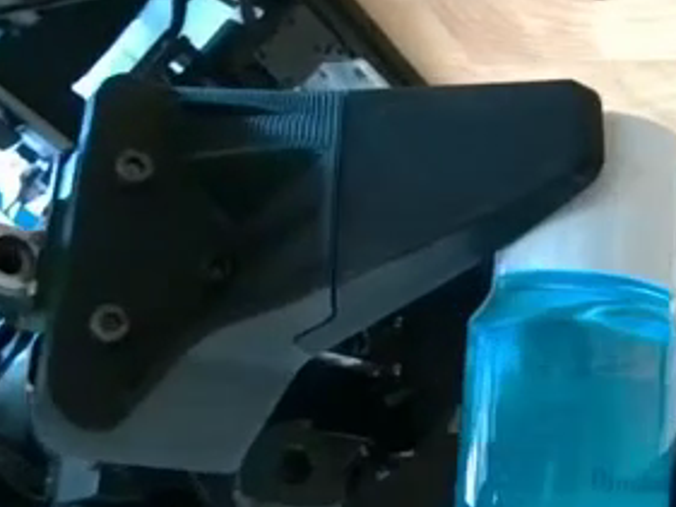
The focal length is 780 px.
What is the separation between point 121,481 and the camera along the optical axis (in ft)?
0.47

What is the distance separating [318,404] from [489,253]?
0.07 m

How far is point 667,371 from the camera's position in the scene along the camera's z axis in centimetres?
8.1

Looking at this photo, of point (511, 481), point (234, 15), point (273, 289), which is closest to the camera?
point (511, 481)

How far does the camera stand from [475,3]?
373 millimetres

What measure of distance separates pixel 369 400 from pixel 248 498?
1.17 inches

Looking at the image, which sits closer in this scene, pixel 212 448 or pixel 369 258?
pixel 369 258

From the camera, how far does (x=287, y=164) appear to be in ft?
0.36

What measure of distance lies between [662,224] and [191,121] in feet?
0.23

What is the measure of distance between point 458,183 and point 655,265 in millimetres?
24

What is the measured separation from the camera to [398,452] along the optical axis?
0.507 ft

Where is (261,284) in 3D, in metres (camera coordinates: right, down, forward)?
(-0.010, 0.004, 0.105)

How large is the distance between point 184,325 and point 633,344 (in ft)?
0.20

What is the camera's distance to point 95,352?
0.11 meters

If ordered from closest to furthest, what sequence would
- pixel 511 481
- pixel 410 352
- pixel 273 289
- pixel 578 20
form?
1. pixel 511 481
2. pixel 273 289
3. pixel 410 352
4. pixel 578 20

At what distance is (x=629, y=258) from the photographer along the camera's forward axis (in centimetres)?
8.1

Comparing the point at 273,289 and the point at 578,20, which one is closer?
the point at 273,289

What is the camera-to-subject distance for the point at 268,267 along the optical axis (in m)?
0.10

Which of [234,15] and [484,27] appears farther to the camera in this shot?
[234,15]

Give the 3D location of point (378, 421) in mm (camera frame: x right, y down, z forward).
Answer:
(8, 34, 157)

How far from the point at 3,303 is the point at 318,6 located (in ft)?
1.18

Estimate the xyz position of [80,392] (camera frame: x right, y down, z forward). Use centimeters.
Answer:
(-3.4, 1.9, 11.0)

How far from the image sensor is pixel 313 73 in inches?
19.37
